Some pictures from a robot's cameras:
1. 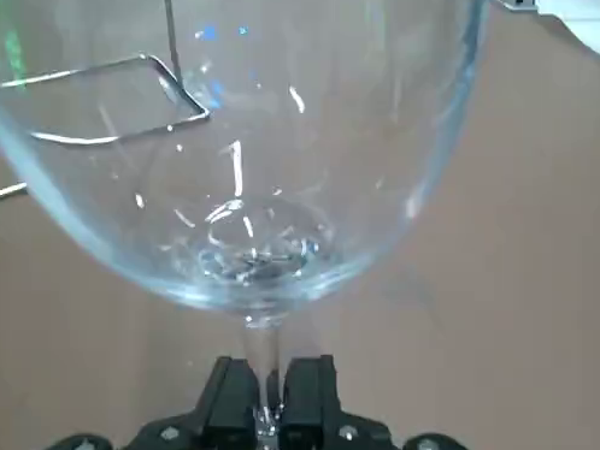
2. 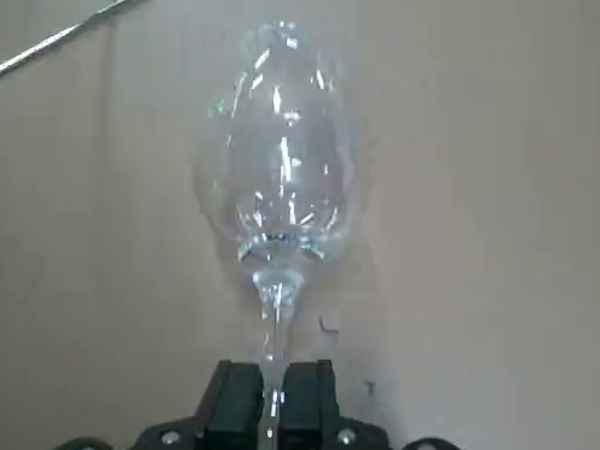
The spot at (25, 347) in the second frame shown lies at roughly 23.8 centimetres from the camera.
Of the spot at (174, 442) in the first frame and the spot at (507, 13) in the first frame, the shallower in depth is the spot at (174, 442) in the first frame.
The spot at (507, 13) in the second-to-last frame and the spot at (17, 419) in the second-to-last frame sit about 68.8 centimetres from each other.
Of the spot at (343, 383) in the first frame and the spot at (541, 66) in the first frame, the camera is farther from the spot at (541, 66) in the first frame.
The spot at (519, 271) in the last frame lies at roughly 24.3 centimetres from the camera.
